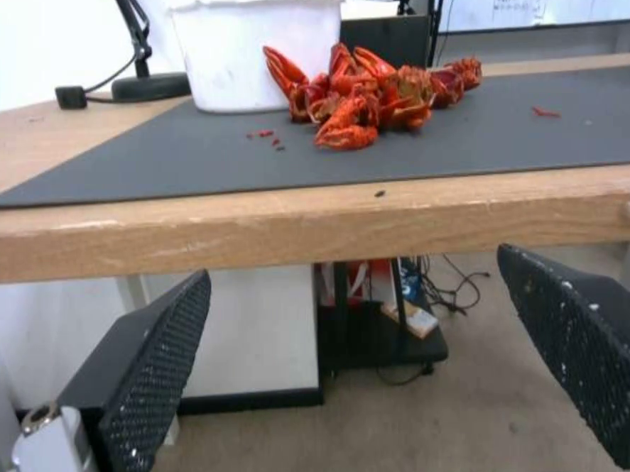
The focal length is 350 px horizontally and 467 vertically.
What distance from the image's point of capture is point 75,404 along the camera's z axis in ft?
0.23

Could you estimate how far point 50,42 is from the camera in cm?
76.0

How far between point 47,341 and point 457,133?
4.011ft

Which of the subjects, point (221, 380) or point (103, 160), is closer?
point (103, 160)

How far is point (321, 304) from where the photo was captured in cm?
130.2

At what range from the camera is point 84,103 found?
56.5 centimetres

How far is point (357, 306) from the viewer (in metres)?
1.33

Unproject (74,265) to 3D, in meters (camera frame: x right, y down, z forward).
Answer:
(-0.125, 0.012, 0.181)

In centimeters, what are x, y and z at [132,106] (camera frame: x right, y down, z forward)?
(-28.7, -15.3, 54.8)

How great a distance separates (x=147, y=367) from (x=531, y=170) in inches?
7.96

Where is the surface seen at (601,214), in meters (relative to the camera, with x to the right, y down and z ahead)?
(0.140, -0.008, 0.165)

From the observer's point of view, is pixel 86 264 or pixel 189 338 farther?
pixel 86 264

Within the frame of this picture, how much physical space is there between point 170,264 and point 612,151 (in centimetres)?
26.2

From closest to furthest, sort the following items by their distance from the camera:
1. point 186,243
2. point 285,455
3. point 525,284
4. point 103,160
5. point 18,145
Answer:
point 525,284 → point 186,243 → point 103,160 → point 18,145 → point 285,455

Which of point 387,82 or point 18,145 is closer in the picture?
point 387,82

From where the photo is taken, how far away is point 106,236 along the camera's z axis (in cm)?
17.6

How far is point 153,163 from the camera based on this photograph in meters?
0.26

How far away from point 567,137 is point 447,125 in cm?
8.4

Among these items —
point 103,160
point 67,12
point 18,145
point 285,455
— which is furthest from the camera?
point 285,455

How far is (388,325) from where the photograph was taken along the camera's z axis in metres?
1.26

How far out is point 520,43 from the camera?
264.3 centimetres

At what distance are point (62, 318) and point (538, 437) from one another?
139.6 cm

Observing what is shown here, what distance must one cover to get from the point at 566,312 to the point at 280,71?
33.9 centimetres
